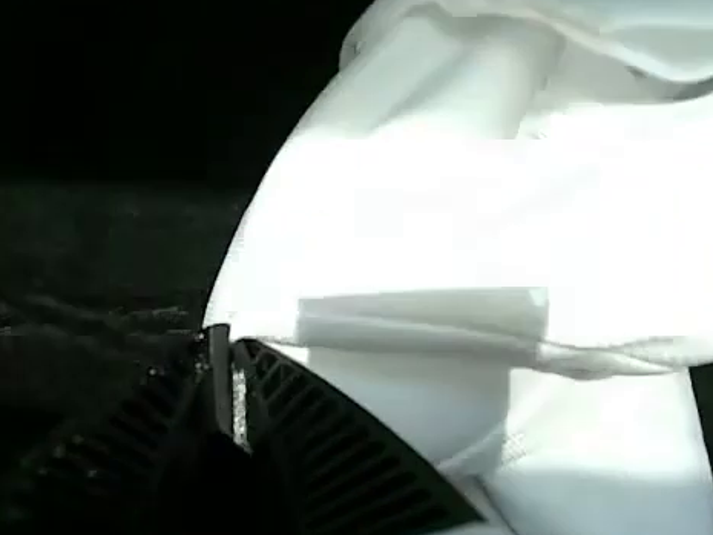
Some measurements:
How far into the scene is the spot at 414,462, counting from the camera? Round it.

10 cm

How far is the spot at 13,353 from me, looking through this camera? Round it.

19 cm

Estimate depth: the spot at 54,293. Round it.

19 cm

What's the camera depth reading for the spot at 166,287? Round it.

19 cm

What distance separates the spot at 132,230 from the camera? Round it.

19 cm

